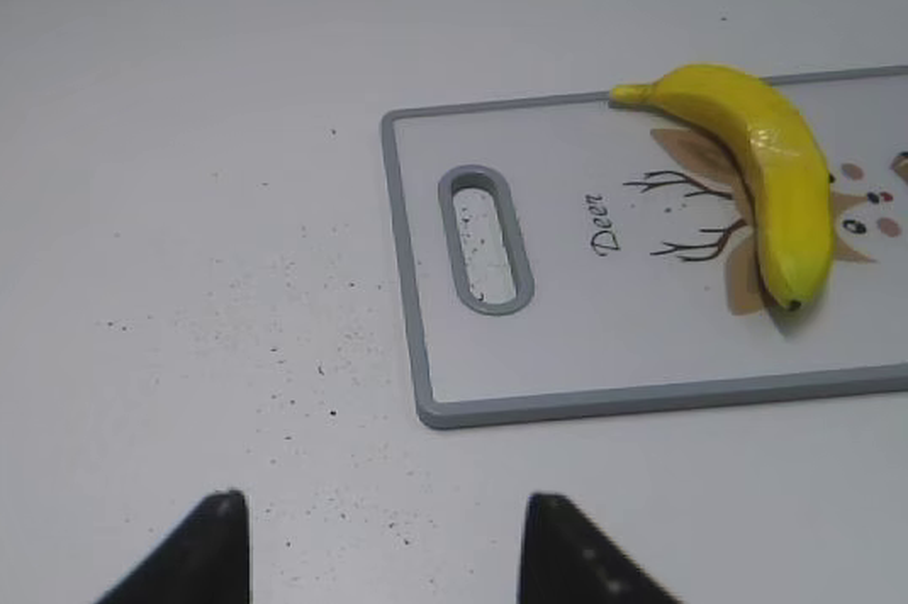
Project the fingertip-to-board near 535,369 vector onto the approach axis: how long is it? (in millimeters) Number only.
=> 267
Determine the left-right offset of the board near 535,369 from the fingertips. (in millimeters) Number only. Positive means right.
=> +75
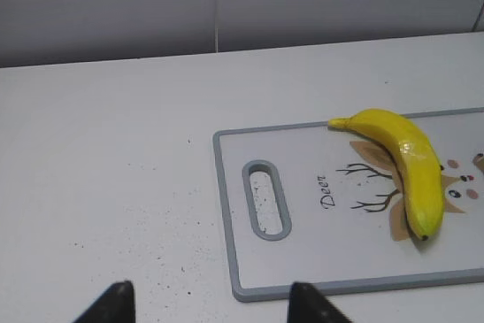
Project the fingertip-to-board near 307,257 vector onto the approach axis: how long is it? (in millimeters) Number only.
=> 268
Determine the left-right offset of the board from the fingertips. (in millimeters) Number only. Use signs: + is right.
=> +95
